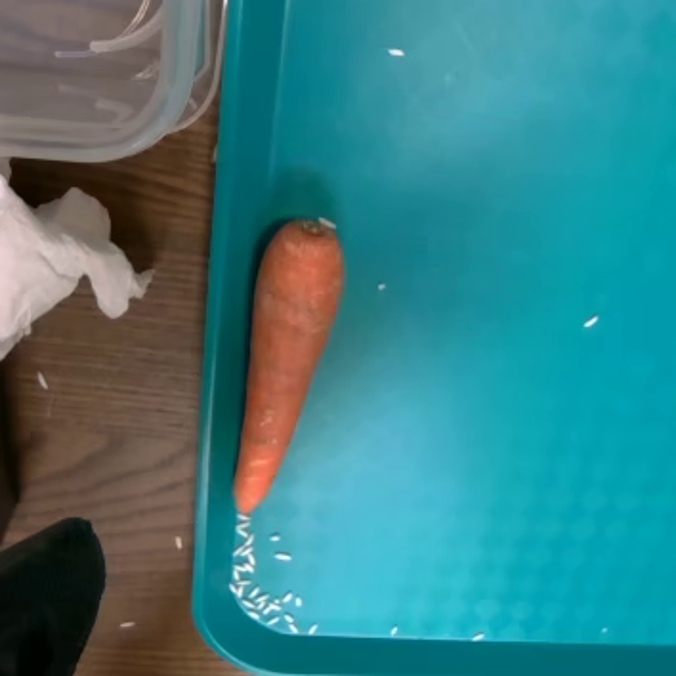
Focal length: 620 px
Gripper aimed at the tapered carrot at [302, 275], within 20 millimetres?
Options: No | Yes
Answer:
No
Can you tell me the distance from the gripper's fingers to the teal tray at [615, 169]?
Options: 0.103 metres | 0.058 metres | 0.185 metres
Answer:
0.185 metres
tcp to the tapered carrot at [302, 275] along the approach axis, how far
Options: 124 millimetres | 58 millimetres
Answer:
124 millimetres
